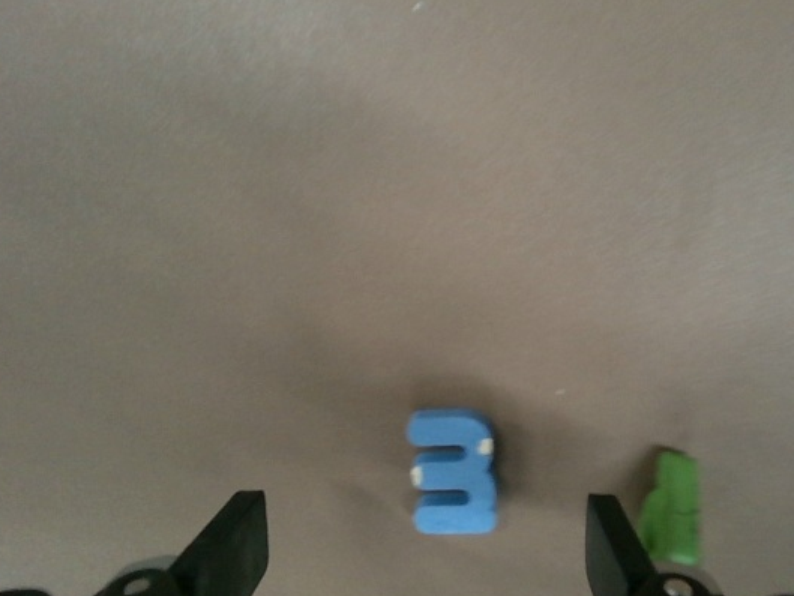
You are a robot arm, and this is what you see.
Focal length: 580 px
Q: How long is the green letter located at (676, 505) from one end to the other?
A. 3 cm
B. 7 cm
A: A
Q: how far apart the blue letter located at (455, 472) and the green letter located at (676, 505)
A rough figure will do.
A: 6 cm
Q: What's the range from the camera to the blue letter located at (455, 472)?
A. 10 cm
B. 17 cm
A: B
Q: Let me know the depth of the green letter located at (676, 505).
A. 29 cm
B. 16 cm
C. 8 cm
A: B
